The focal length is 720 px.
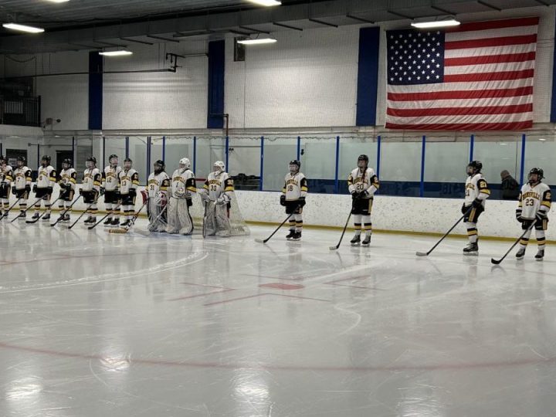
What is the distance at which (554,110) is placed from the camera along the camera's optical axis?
15.9 metres

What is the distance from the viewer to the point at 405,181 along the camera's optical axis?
15308 mm

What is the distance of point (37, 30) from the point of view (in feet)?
55.5

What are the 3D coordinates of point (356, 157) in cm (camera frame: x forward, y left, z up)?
(1631, -177, 115)

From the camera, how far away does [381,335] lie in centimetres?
515

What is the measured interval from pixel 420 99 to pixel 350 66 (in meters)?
2.22

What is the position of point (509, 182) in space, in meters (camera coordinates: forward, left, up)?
(14.11, -4.52, 0.51)

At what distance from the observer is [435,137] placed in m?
17.4

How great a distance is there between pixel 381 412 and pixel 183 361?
4.33 feet

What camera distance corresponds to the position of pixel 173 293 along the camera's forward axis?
677 cm

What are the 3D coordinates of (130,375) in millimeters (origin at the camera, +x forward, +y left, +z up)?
(3904, 802, -911)

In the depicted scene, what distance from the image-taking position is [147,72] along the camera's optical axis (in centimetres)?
2191

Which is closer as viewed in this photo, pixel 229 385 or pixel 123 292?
pixel 229 385

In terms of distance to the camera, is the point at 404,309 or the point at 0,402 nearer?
the point at 0,402

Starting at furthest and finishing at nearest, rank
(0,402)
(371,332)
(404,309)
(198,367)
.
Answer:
(404,309)
(371,332)
(198,367)
(0,402)

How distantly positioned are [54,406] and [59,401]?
0.08 metres

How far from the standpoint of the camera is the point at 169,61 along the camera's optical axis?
21594 millimetres

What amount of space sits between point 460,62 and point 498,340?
1286cm

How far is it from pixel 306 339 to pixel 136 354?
1217 mm

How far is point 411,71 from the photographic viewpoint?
689 inches

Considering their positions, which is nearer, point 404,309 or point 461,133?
point 404,309

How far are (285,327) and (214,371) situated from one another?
1.35m

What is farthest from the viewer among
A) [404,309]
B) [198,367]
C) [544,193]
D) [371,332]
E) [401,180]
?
[401,180]
